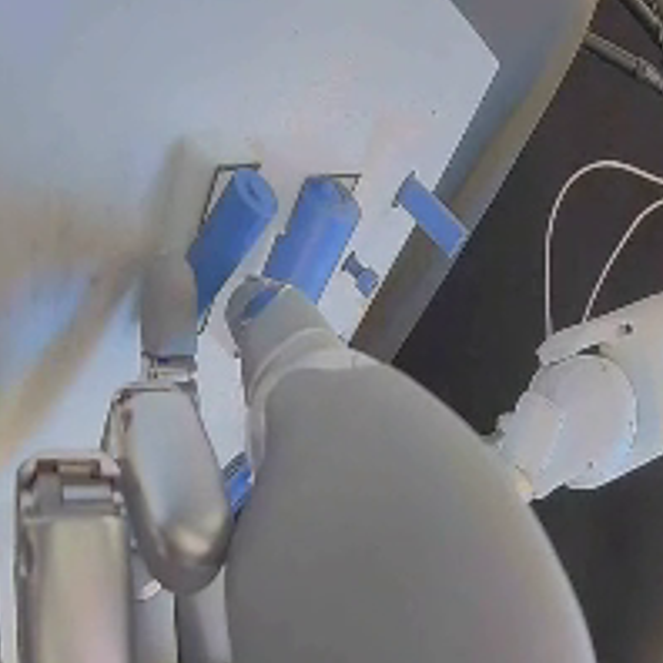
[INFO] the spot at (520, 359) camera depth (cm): 72.8
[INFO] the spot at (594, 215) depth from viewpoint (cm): 65.5
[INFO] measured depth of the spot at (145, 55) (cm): 8.8
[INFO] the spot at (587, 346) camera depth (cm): 35.6
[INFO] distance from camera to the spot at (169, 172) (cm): 11.5
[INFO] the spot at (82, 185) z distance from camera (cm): 9.2
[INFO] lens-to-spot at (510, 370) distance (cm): 73.7
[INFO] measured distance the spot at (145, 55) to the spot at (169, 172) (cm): 3.0
